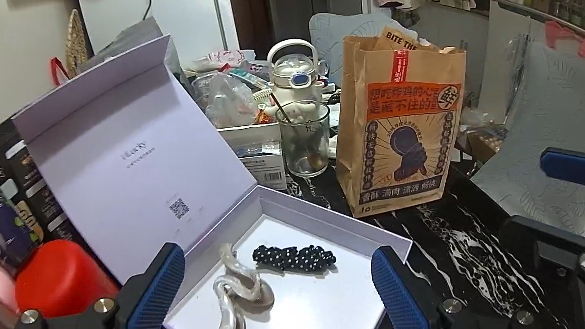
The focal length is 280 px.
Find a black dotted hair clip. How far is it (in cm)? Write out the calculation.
Pixel: (294, 258)
Edge pixels: (253, 259), (335, 259)
Span in the image = 335 − 253 = 82 px
Physical span ≈ 10.0 cm
Depth = focal length × physical span / span in the image = 280 × 10.0 / 82 = 34.1 cm
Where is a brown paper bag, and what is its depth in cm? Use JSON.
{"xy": [400, 129], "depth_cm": 31.8}
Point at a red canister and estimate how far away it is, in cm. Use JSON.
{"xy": [55, 278], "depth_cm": 18.2}
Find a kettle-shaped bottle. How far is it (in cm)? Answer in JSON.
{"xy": [294, 80], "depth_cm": 47.8}
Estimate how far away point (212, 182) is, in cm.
35.5
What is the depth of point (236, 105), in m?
0.483
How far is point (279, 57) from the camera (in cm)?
49.9
